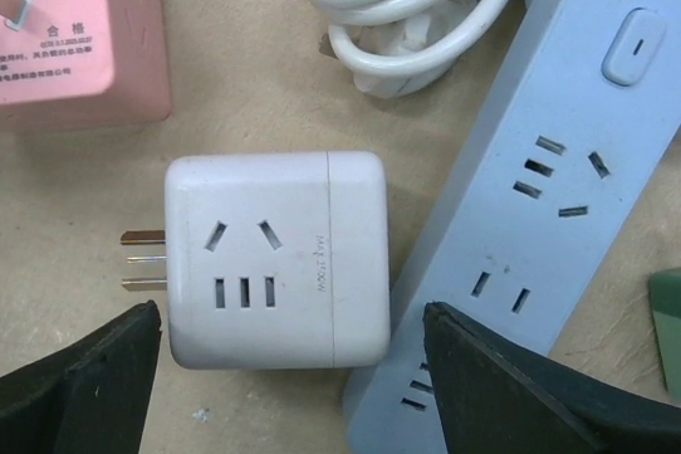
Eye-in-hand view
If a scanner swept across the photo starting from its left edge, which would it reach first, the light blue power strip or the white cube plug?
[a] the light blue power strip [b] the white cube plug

b

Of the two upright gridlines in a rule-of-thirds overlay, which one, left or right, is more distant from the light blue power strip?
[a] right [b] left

b

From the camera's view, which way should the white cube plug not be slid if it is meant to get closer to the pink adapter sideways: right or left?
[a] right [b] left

a

